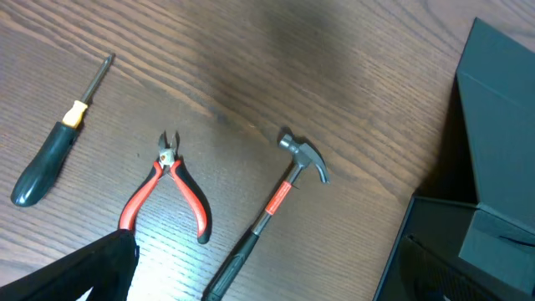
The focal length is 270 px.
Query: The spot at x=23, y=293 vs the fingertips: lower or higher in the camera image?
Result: lower
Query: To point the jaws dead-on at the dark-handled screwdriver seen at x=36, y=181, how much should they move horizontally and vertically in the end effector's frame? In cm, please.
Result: left: 19.5 cm, down: 4.9 cm
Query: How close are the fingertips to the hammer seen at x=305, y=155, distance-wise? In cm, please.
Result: ~18.8 cm
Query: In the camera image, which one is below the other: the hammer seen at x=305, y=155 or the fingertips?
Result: the fingertips
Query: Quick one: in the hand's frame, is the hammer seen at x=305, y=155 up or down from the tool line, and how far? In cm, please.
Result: down: 5.4 cm
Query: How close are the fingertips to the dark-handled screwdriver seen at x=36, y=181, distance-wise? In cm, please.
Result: ~23.4 cm
